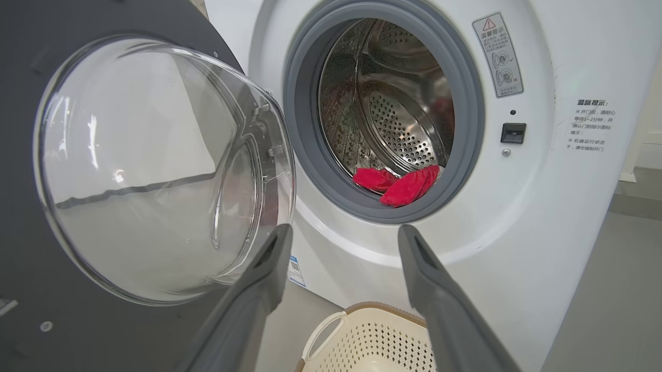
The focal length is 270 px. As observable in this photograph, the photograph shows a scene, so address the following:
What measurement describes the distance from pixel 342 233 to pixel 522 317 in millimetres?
301

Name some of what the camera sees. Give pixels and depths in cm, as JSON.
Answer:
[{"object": "basket", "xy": [369, 341], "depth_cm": 49.8}, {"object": "clothes", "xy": [407, 186], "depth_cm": 43.6}]

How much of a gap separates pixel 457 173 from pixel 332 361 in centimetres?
37.3

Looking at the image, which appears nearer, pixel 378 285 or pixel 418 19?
pixel 418 19

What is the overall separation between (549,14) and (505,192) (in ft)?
0.585

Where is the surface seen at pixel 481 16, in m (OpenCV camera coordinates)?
(0.145, -0.165, 0.250)

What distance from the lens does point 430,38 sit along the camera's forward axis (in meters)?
0.285

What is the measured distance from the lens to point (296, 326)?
24.07 inches

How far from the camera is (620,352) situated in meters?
0.441

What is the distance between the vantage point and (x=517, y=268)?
315 mm

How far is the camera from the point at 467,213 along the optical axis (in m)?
0.346

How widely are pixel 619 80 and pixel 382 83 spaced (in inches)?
20.28

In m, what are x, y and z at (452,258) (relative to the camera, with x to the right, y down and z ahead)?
(0.171, 0.103, 0.371)

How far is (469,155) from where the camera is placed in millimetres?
311

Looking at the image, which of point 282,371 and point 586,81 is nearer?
point 586,81

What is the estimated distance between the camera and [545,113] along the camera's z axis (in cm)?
24.8

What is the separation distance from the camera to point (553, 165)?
251mm

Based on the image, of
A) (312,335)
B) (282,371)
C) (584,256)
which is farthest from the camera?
(282,371)
